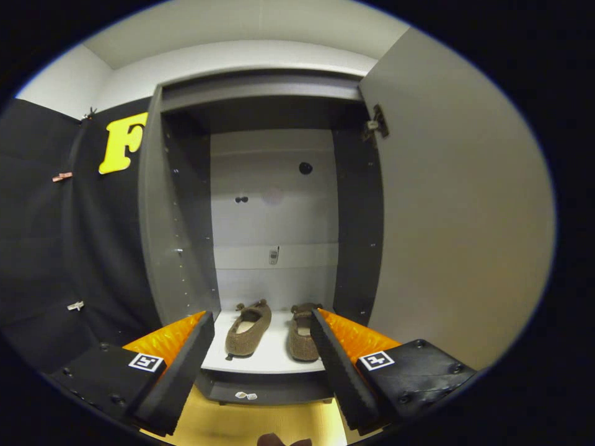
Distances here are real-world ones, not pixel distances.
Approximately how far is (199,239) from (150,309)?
1.806 feet

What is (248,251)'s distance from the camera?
1.758ft

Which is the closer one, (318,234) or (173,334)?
(173,334)

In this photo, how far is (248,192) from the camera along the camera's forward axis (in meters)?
0.522

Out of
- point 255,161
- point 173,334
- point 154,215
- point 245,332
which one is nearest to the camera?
point 173,334

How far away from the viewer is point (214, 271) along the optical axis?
511mm

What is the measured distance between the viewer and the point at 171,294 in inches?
11.49

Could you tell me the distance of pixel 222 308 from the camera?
0.539 metres

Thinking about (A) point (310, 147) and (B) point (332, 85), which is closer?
(B) point (332, 85)

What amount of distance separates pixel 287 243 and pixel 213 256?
0.210 meters

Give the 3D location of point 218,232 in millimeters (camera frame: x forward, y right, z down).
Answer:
(522, -214, 29)

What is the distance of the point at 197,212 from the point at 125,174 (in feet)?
1.689

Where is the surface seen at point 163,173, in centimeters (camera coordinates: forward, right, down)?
(29.1, -23.0, -10.5)

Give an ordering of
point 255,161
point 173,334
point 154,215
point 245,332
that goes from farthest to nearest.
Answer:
point 255,161, point 245,332, point 154,215, point 173,334

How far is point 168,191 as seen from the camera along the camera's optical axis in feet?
1.012

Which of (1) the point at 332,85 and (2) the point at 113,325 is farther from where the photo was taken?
(2) the point at 113,325

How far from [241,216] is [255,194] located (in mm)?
77

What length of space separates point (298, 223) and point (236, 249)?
0.188 metres

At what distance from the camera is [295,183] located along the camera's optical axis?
534 millimetres

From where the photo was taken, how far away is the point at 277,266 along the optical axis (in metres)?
0.549

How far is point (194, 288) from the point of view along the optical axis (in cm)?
38.7

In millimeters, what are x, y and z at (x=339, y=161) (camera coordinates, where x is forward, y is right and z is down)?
(502, 115, -181)

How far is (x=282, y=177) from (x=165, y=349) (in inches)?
20.01
